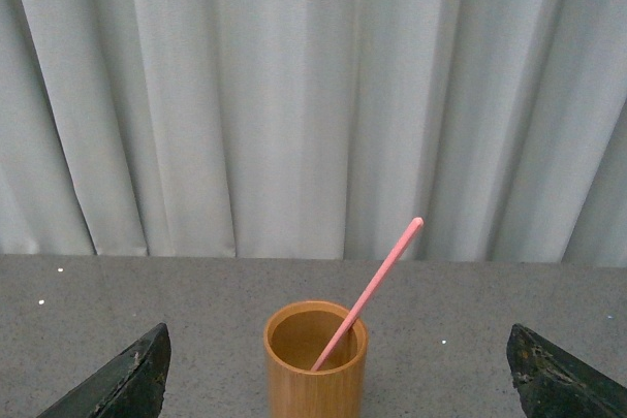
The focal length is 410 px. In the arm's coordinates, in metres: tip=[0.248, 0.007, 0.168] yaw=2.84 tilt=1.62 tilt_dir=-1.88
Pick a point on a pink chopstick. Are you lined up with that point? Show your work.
Pink chopstick: pixel (374, 284)
Spot straight below the gripper: below the image
Offset right in the image ≈ 0.047 m
Offset up in the image ≈ 0.184 m
Image right, in the arm's axes = (cos(yaw), sin(yaw)) = (cos(2.84), sin(2.84)) = (-0.955, 0.297)
Image up, in the arm's axes = (-sin(yaw), cos(yaw)) = (-0.297, -0.955)
Move = offset right × image right + offset up × image up = 0.047 × (-0.955, 0.297) + 0.184 × (-0.297, -0.955) = (-0.100, -0.162) m
New position = tip + move = (0.248, 0.007) + (-0.100, -0.162) = (0.148, -0.155) m
Length of the move = √((-0.100)² + (-0.162)²) = 0.190 m
Lined up (within 0.02 m)? 0.190 ≥ 0.02, so no
